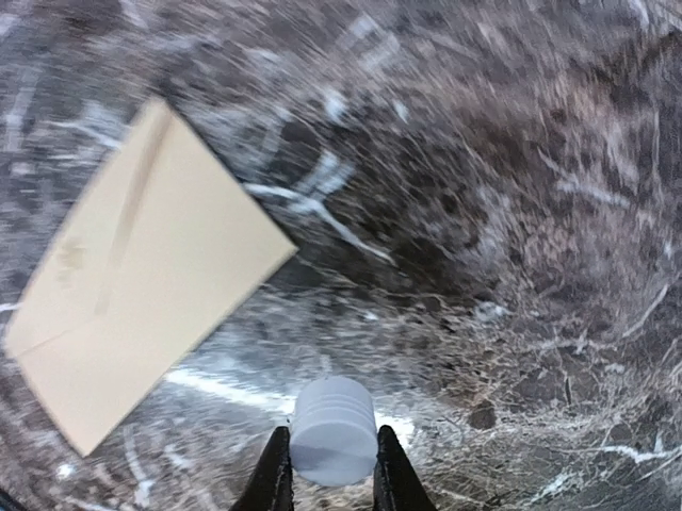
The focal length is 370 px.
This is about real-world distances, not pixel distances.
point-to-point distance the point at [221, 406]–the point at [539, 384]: 166 millimeters
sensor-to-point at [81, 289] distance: 180 millimeters
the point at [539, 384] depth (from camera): 157 millimeters
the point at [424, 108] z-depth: 155 millimeters
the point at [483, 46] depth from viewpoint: 149 millimeters
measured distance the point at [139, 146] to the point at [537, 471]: 284 millimeters
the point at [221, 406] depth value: 177 millimeters
